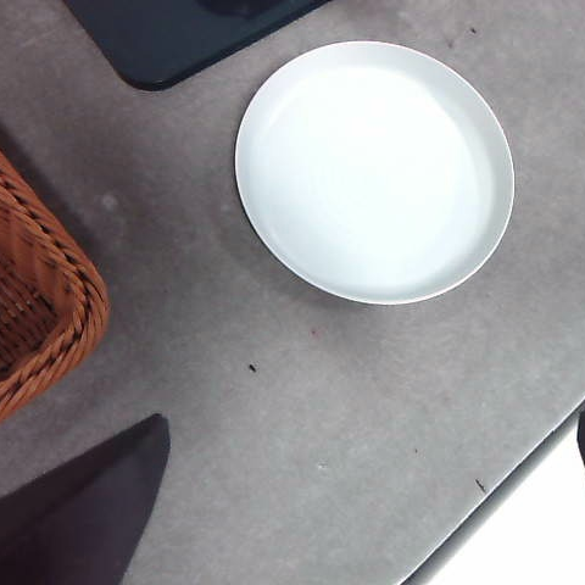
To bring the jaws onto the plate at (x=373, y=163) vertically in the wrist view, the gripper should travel 2.1 cm up.
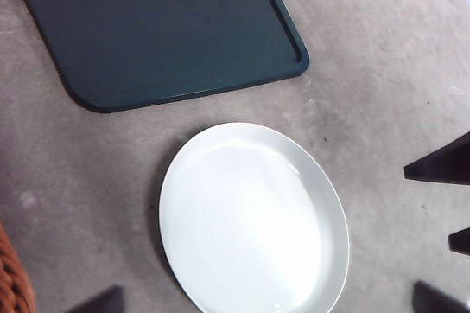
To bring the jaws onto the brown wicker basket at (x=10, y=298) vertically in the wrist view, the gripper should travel 3.2 cm down.
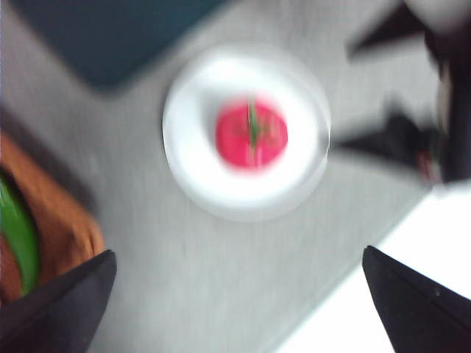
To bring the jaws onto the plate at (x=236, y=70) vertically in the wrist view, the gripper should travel 5.2 cm up.
